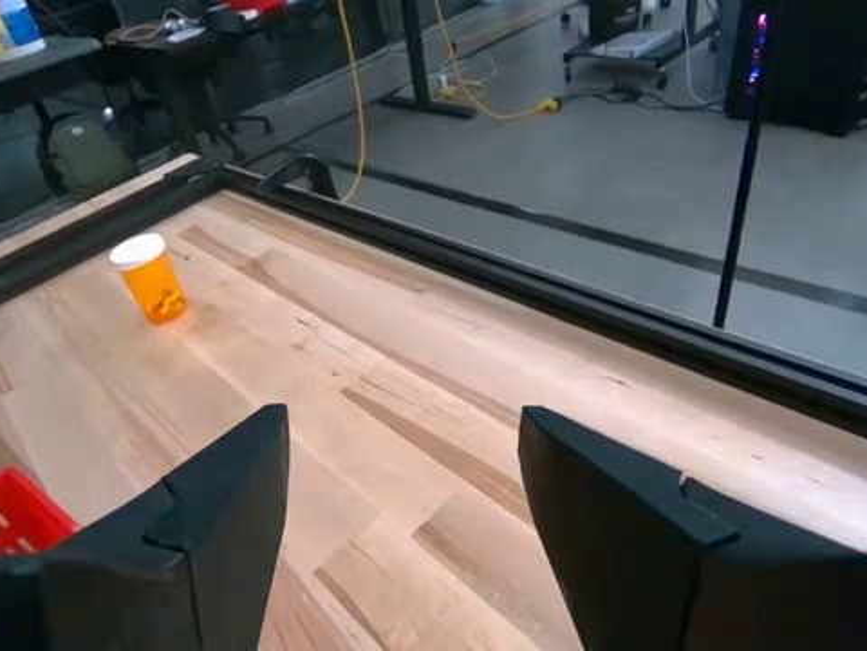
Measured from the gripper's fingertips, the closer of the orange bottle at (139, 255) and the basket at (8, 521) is the basket.
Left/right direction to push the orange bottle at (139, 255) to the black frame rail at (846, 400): right.
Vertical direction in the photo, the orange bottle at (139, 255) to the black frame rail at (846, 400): down.
